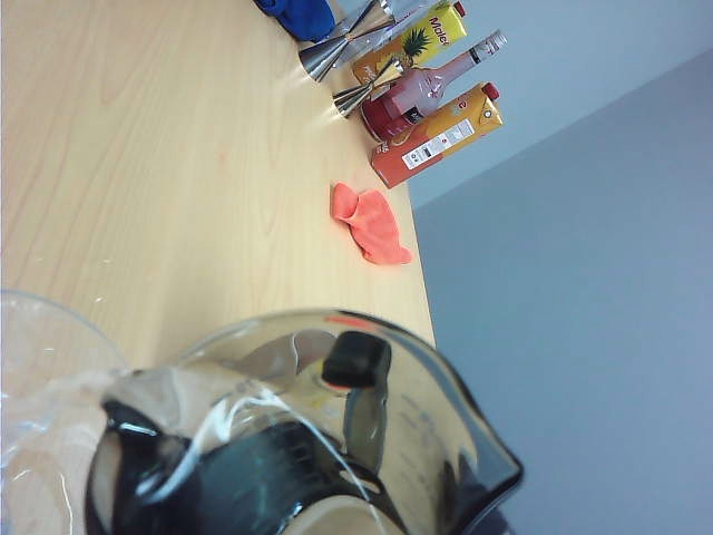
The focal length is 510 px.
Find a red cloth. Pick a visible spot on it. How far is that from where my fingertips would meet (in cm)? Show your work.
Where the fingertips would meet: pixel (315, 463), depth ≈ 9.6 cm
Red cloth: pixel (368, 214), depth ≈ 75.3 cm
Ahead = object depth - fingertip depth = 75.3 - 9.6 = 65.7 cm
Right of the fingertips ≈ 1.7 cm
Down from the fingertips ≈ -11.4 cm
Straight-line distance = √(ahead² + right² + down²) = √(65.7² + 1.7² + (-11.4)²) = 66.7 cm
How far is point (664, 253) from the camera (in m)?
1.73
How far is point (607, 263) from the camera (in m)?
1.83
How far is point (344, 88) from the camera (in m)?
0.98
